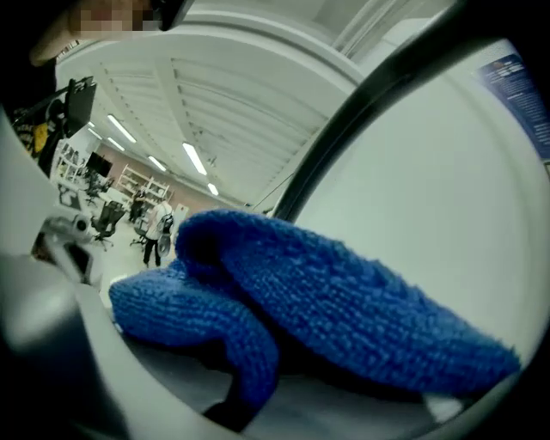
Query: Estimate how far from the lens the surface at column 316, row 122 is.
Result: Roughly 1.05 meters.
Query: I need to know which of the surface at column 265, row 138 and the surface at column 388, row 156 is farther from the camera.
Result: The surface at column 265, row 138.
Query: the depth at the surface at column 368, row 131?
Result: Roughly 0.60 meters.
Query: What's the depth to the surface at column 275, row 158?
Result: Roughly 1.89 meters.
